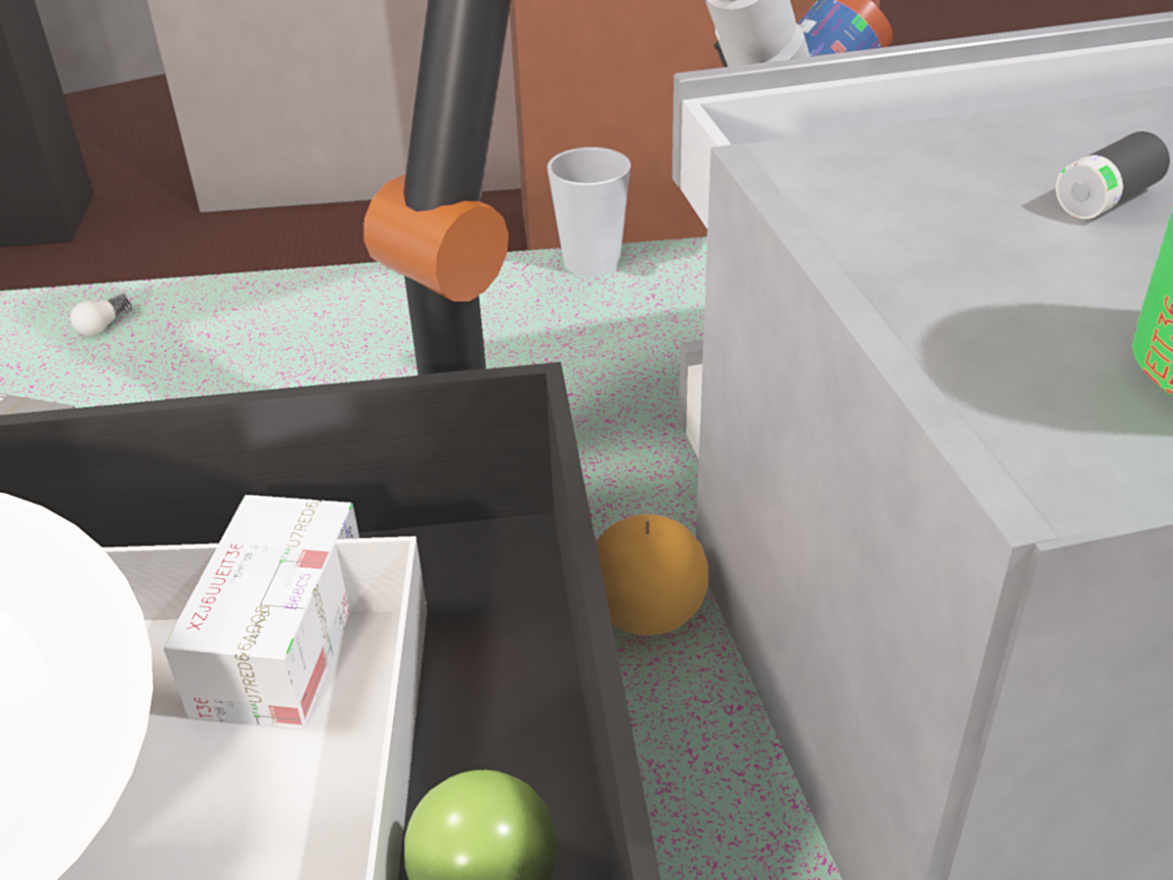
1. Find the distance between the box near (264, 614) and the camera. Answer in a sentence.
Looking through the camera, the box near (264, 614) is about 67.9cm away.
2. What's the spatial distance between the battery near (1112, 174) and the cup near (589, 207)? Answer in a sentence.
The distance from the battery near (1112, 174) to the cup near (589, 207) is 54.7cm.
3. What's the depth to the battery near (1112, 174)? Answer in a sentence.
The distance between the lens and the battery near (1112, 174) is 53.9cm.
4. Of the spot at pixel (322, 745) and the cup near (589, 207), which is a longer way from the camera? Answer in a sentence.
Of the spot at pixel (322, 745) and the cup near (589, 207), the one farther from the camera is the cup near (589, 207).
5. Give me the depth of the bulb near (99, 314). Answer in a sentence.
The range from the camera to the bulb near (99, 314) is 101.4cm.
